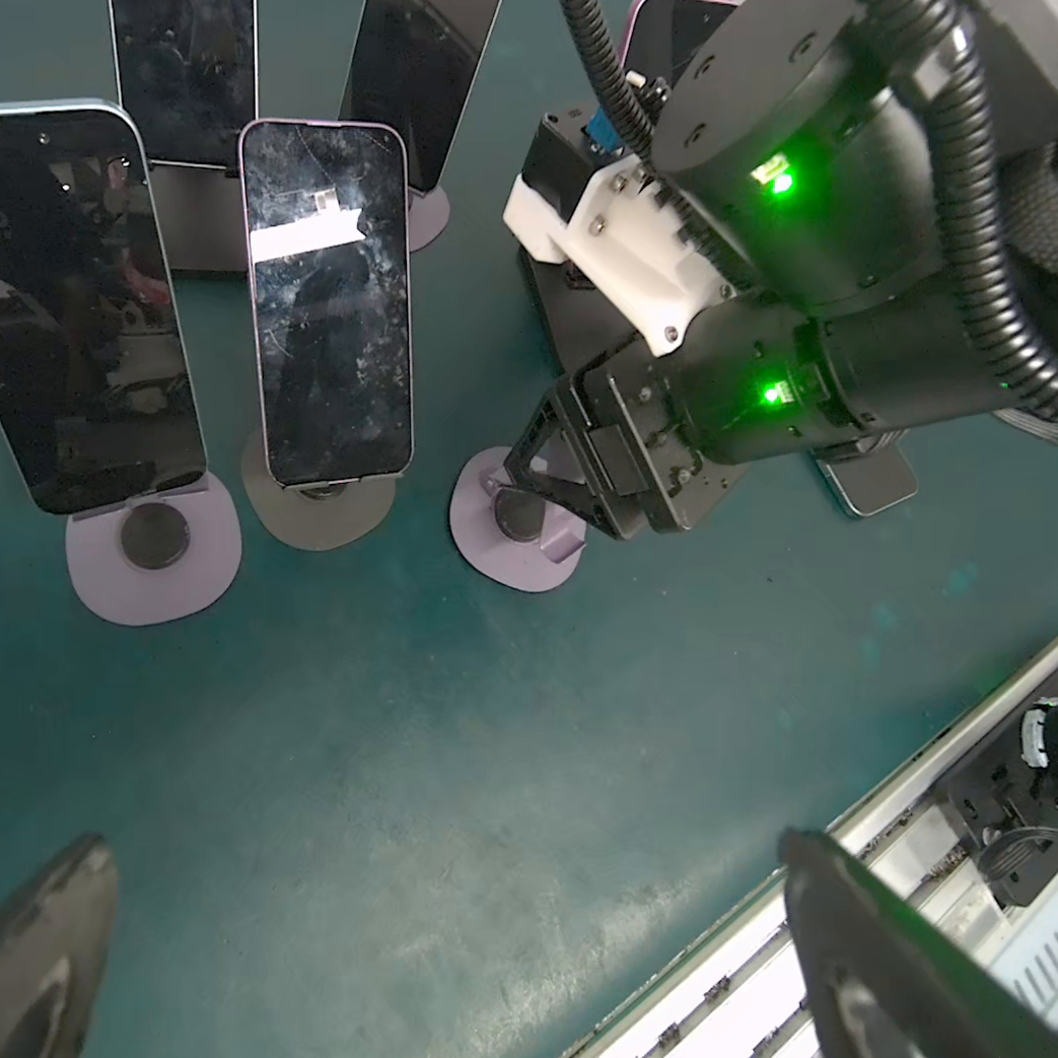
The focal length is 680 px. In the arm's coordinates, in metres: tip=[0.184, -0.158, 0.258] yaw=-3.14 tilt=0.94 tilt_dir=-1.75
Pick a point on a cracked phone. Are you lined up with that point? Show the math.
Cracked phone: pixel (320, 172)
Spot straight below the gripper: (303, 858)
Offset right in the picture ≈ -0.025 m (measured in the arm's xy plane; from this camera angle, the point appears right of the landing spot)
Offset up in the picture ≈ 0.244 m
Picture right, in the arm's axes = (cos(yaw), sin(yaw)) = (cos(-3.14), sin(-3.14)) = (-1.000, -0.002)
Picture up, in the arm's axes = (-sin(yaw), cos(yaw)) = (0.002, -1.000)
Move = offset right × picture right + offset up × picture up = -0.025 × (-1.000, -0.002) + 0.244 × (0.002, -1.000) = (0.025, -0.244) m
Goal = tip + move = (0.184, -0.158) + (0.025, -0.244) = (0.209, -0.402) m
Distance to move = √(0.025² + (-0.244)²) = 0.245 m
Lined up (within 0.02 m)? 0.245 ≥ 0.02, so no
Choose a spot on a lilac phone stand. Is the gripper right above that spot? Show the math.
Lilac phone stand: pixel (157, 549)
Spot straight below the gripper: (303, 858)
Offset right in the picture ≈ -0.085 m
Offset up in the picture ≈ 0.133 m
Picture right, in the arm's axes = (cos(yaw), sin(yaw)) = (cos(-3.14), sin(-3.14)) = (-1.000, -0.002)
Picture up, in the arm's axes = (-sin(yaw), cos(yaw)) = (0.002, -1.000)
Move = offset right × picture right + offset up × picture up = -0.085 × (-1.000, -0.002) + 0.133 × (0.002, -1.000) = (0.085, -0.133) m
Goal = tip + move = (0.184, -0.158) + (0.085, -0.133) = (0.269, -0.291) m
Distance to move = √(0.085² + (-0.133)²) = 0.158 m
Lined up (within 0.02 m)? 0.158 ≥ 0.02, so no
